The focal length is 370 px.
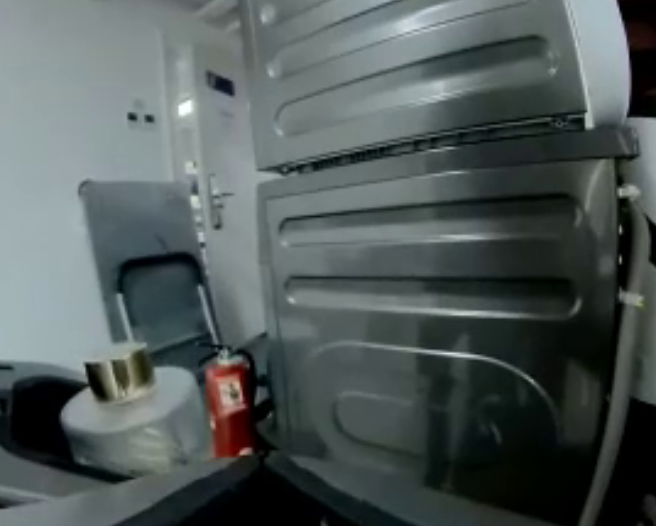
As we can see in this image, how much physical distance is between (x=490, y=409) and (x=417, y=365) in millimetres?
111

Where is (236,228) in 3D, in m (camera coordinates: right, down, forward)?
(-0.582, -0.224, 2.300)

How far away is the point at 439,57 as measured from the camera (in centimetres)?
42.1

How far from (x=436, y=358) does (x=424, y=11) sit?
44.1 cm

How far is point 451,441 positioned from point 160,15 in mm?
2591

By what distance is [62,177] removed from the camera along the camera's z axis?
1.446 m

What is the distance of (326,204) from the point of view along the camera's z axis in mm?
531

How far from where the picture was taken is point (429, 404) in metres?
0.489

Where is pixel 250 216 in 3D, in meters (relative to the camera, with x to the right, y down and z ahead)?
(-0.510, -0.316, 2.418)

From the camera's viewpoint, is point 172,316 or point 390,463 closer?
point 390,463

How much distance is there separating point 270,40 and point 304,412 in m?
0.619

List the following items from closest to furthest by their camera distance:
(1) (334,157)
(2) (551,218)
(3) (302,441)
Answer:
(2) (551,218) < (1) (334,157) < (3) (302,441)

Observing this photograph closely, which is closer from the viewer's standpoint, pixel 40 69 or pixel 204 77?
pixel 40 69

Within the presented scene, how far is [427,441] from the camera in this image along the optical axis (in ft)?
1.623

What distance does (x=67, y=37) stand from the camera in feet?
4.695

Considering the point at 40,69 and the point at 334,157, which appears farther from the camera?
the point at 40,69

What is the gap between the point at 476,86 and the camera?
0.407m

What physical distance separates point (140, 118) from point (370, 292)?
191.0 centimetres

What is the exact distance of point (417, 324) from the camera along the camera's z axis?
48.7 cm

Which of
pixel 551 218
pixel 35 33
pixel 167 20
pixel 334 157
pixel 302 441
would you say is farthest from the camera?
pixel 167 20

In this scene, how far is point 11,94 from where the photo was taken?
1217 mm

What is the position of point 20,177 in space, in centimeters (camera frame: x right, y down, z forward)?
(-134.8, -40.4, 127.4)

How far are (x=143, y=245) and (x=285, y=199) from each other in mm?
1335
